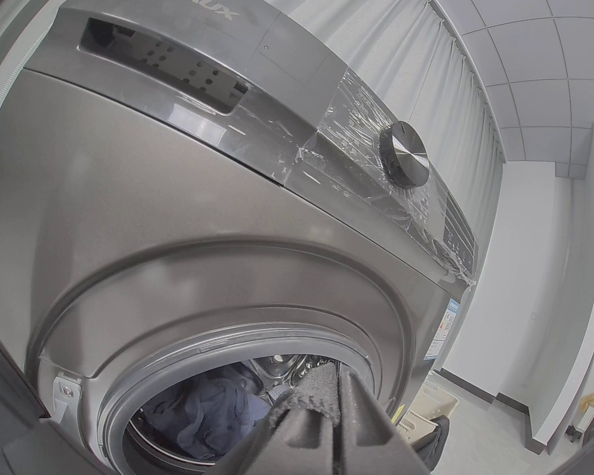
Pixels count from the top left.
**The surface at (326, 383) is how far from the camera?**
It's roughly 7 centimetres from the lens.

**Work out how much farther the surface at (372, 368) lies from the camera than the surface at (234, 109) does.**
The gap is 9 centimetres.

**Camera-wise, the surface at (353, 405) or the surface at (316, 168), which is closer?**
The surface at (353, 405) is closest.

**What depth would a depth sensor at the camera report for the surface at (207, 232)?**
11 centimetres or so.

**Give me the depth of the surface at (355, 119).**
The depth is 14 centimetres.

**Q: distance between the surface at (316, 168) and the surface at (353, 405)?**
Roughly 13 centimetres.

